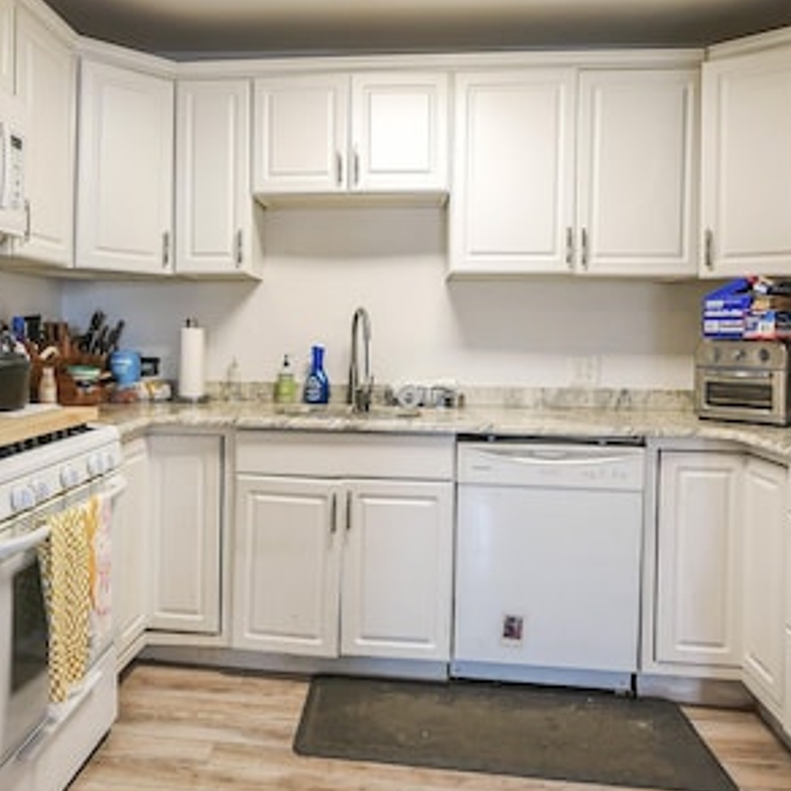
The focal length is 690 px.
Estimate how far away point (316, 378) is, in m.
2.904
